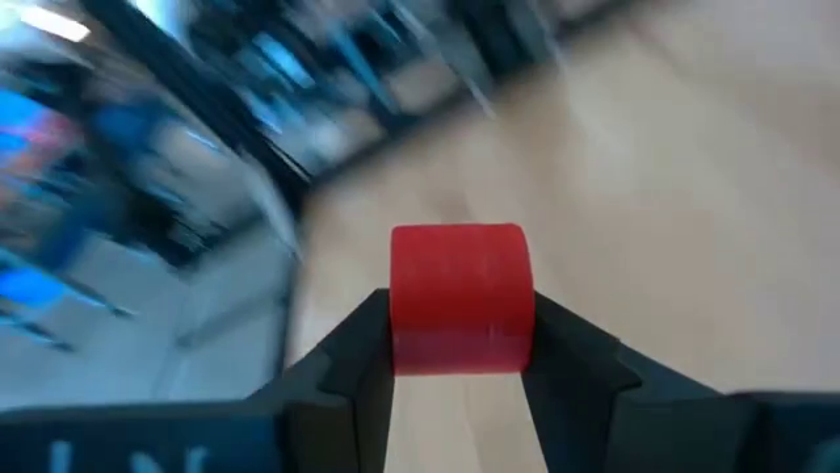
<question>I'm curious how wide the small red block is. Use inches.</question>
<answer>1.2 inches</answer>
